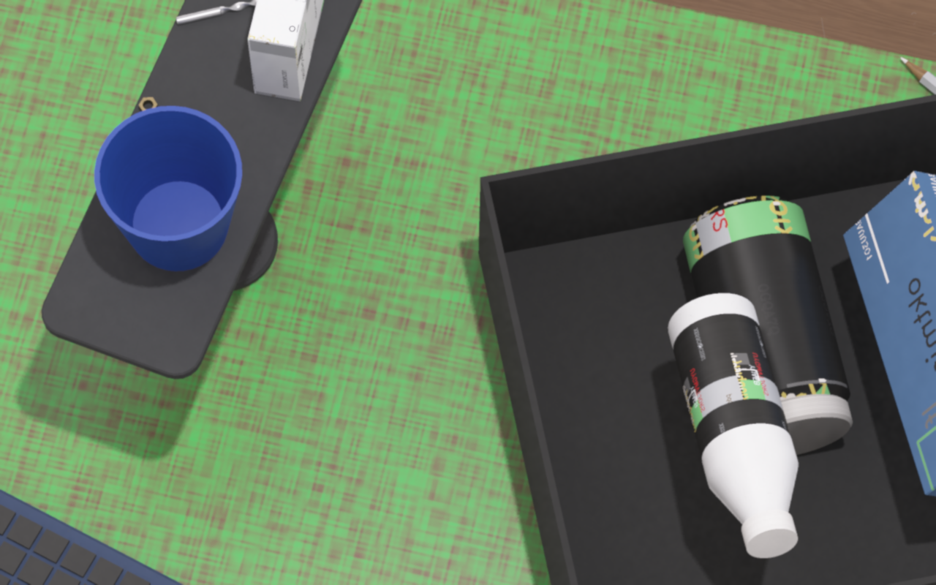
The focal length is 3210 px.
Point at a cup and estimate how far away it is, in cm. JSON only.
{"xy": [170, 184], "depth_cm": 188.8}
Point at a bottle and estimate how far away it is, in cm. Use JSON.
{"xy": [738, 417], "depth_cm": 185.6}
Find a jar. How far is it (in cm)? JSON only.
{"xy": [785, 305], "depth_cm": 194.7}
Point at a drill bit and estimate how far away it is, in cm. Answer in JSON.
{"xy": [213, 12], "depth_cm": 193.0}
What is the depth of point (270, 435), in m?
1.998
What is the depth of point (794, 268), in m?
1.961
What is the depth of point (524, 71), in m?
2.093
